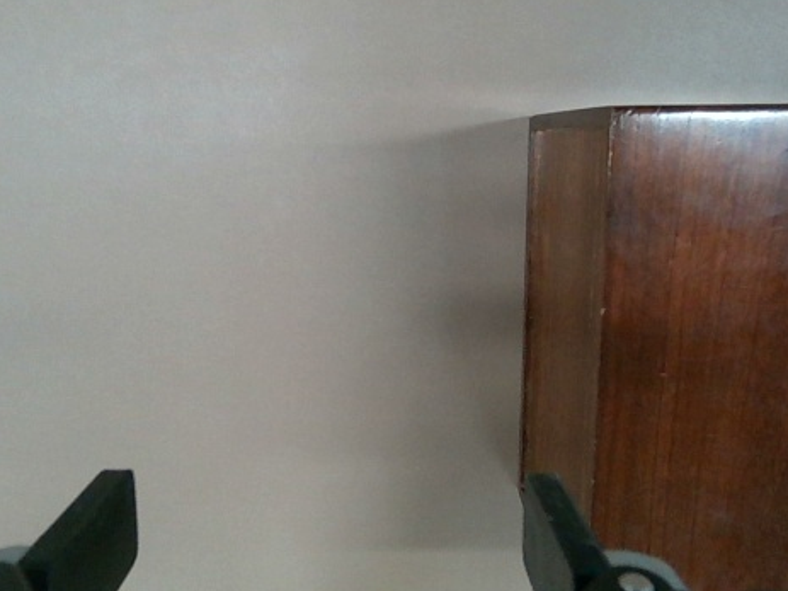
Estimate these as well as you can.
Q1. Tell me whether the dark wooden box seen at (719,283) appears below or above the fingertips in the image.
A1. above

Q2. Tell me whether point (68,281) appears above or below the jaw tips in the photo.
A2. above

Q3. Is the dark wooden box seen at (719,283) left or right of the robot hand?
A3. right

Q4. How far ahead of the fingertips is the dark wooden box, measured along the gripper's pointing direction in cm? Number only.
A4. 20.9

